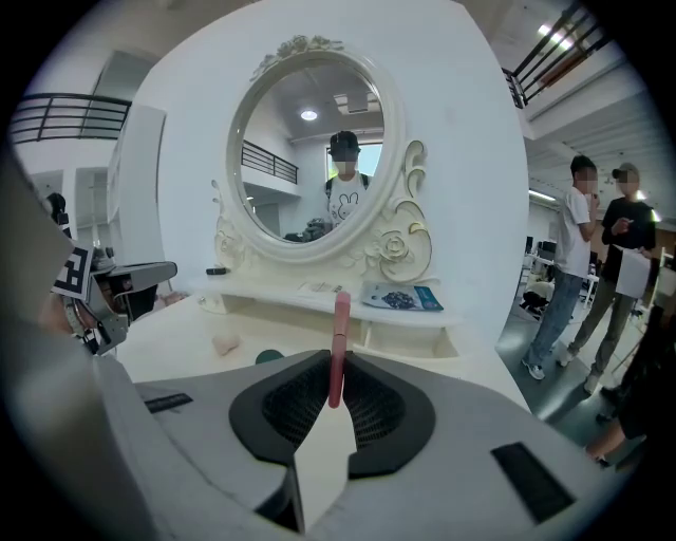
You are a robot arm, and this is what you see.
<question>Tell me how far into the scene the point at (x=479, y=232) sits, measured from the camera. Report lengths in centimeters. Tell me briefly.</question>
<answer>Maybe 30.3 centimeters.</answer>
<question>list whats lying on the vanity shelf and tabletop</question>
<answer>Blue printed booklet or packet, small black object, pale beige puff-like item, dark green round item</answer>
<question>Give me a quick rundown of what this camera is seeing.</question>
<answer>A gripper is facing a cream-white vanity with an ornate carved frame, and a person in a cap shows up in the glass. A few small items are on the vanity, and another device with a black-and-white marker is at the left. Off to the right, people are standing in a bright, open work area.</answer>
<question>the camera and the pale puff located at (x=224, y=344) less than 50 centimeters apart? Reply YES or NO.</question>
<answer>YES</answer>
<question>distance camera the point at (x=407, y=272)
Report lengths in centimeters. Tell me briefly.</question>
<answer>The point at (x=407, y=272) sits about 33.8 centimeters away.</answer>
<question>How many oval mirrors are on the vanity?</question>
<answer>One</answer>
